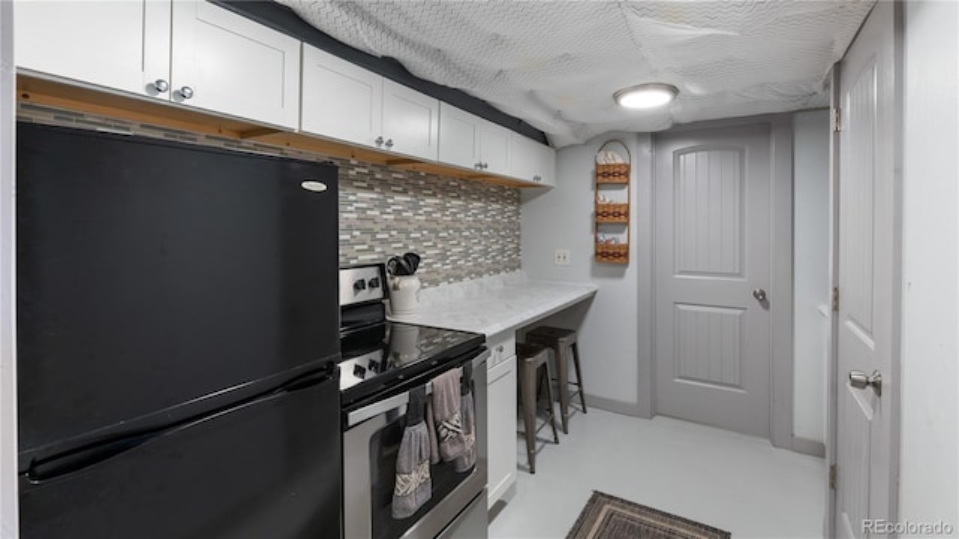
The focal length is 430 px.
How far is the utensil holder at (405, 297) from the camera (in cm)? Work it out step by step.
Opposite edges: (404, 275), (404, 314)
Real span ≈ 19.3 cm
Span in the image = 314 - 275 = 39 px
Distance from the camera = focal length · real span / span in the image = 430 · 19.3 / 39 = 212.8 cm
